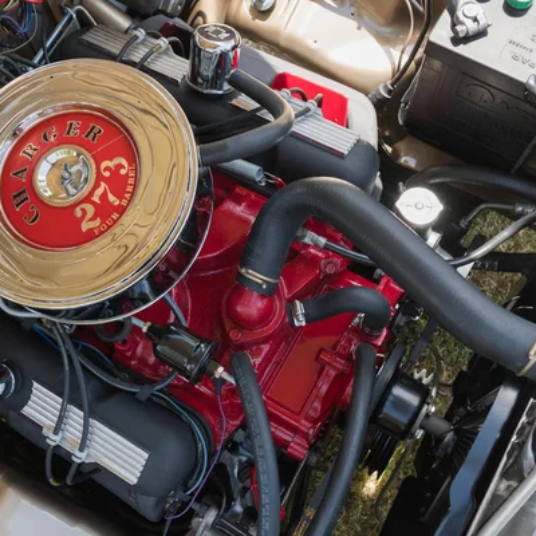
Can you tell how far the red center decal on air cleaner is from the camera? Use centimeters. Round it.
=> Somewhere near 122 centimeters.
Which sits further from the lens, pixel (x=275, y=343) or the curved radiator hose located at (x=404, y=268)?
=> That would be pixel (x=275, y=343).
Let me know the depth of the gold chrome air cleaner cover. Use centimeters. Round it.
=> It's roughly 122 centimeters from the lens.
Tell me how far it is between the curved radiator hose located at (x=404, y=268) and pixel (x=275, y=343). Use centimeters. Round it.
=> Estimated: 29 centimeters.
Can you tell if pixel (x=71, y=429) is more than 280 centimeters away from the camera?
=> No.
